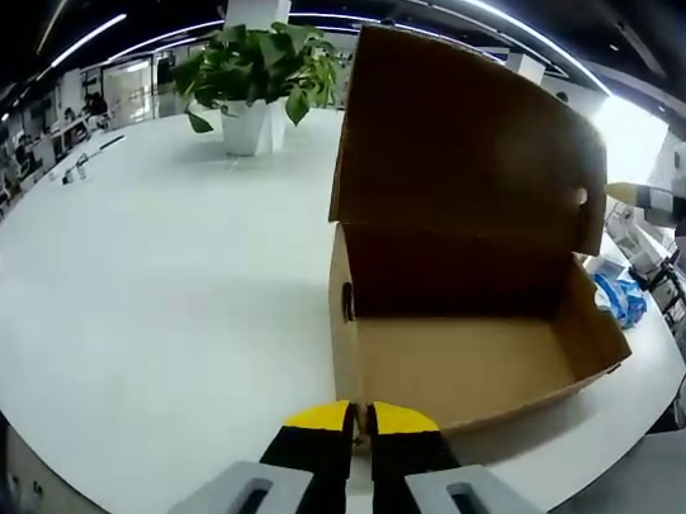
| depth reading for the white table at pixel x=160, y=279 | 25.8 centimetres. |
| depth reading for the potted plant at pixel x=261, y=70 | 35.5 centimetres. |
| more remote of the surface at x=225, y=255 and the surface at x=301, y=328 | The surface at x=225, y=255. |
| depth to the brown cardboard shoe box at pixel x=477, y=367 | 21.0 centimetres. |
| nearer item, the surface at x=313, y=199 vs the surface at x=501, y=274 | The surface at x=501, y=274. |
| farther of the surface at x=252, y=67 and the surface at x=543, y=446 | The surface at x=252, y=67. |
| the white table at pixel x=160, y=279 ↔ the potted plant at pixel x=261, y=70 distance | 35.9 centimetres. |
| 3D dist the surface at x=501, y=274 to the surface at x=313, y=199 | 28.7 centimetres. |
